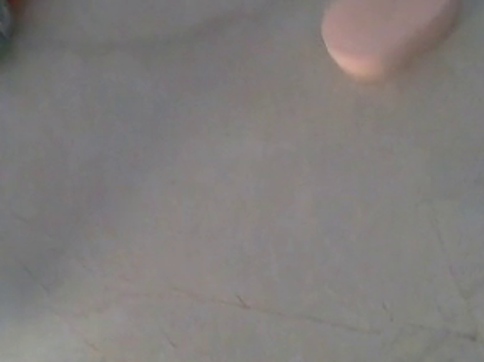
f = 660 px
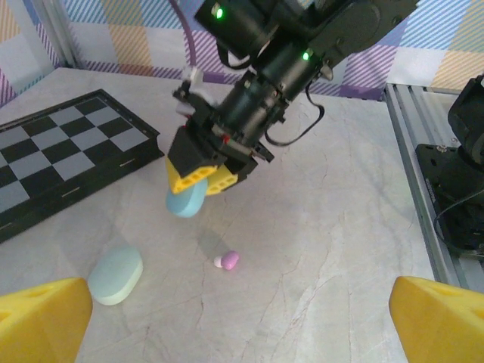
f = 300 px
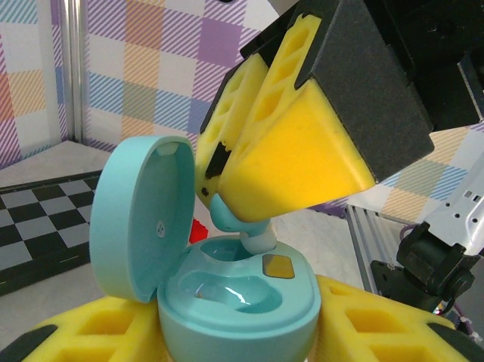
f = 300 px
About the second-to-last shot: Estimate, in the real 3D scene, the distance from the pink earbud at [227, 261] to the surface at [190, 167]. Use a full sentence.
The straight-line distance between the pink earbud at [227, 261] and the surface at [190, 167] is 10.7 centimeters.
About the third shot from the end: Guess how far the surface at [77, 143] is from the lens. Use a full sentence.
Looking through the camera, the surface at [77, 143] is about 36.6 centimeters away.
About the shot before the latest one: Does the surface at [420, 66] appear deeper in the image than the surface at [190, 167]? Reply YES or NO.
YES.
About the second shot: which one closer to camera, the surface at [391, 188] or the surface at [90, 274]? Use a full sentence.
Of the surface at [391, 188] and the surface at [90, 274], the lower depth value goes to the surface at [90, 274].
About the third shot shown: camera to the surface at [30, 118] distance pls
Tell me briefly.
The surface at [30, 118] sits 64.8 centimeters from the camera.
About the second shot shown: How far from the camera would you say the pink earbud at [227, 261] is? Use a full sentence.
The camera depth at the pink earbud at [227, 261] is 31.5 centimeters.
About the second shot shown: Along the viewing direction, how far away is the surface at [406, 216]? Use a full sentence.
The distance from the camera to the surface at [406, 216] is 37.3 centimeters.
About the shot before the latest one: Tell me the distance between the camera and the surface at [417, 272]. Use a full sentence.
The estimated depth of the surface at [417, 272] from the camera is 31.9 centimeters.
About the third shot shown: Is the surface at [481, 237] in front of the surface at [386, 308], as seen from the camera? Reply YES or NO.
NO.
